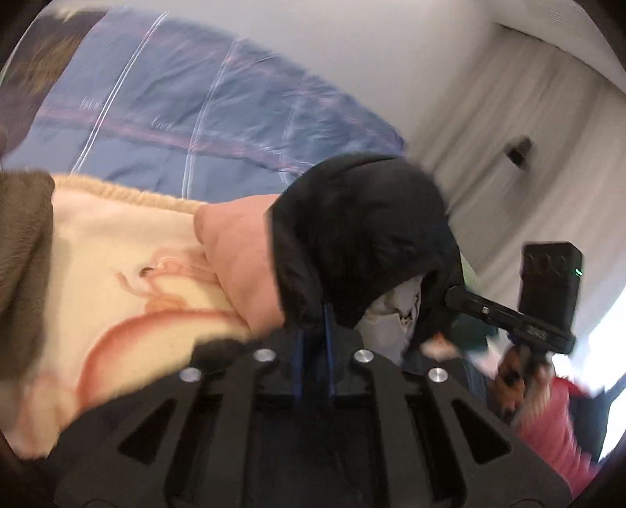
For the log: distance between the spot at (161,274) and the spot at (202,281)? In centimeters, please. Just the number.

6.9

Please report the distance between the lens and the cream blanket at (117,254). In centimeters, please. Just the number.

28.6

depth of the spot at (355,148)
In centimeters, please. Just the number.

100.1

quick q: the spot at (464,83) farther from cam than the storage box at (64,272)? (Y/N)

Not in the image

Please report the distance between the lens and the blue plaid cover at (188,110). In centimeters, please. Just the number.

56.2

Give a pixel on the white wall, and its distance along the optical axis in centimeters.

(352,47), 79.7 cm

